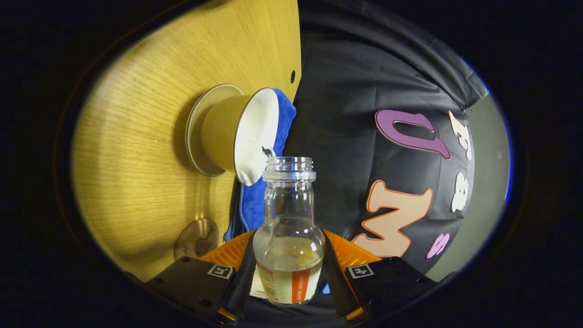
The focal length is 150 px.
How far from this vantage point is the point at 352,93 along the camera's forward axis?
456mm

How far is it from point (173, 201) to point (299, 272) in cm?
15.0

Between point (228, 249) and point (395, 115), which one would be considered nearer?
point (228, 249)

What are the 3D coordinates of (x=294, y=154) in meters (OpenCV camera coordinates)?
(0.007, -0.049, 0.486)

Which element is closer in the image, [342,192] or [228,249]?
[228,249]

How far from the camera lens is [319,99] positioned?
0.501 m

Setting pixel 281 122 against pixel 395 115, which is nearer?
pixel 281 122

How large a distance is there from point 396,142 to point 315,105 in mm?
326

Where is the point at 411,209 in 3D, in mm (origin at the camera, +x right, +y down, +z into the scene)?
(418, 169, 363)

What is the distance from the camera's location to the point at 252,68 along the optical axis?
0.648 feet

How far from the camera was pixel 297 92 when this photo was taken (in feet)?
1.678

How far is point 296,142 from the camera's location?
19.42 inches

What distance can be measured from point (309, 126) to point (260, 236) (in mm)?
461

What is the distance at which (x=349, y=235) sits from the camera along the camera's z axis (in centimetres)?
40.5

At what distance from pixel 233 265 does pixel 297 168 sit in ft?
0.286

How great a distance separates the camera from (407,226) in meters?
0.361

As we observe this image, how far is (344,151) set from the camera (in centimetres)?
45.0

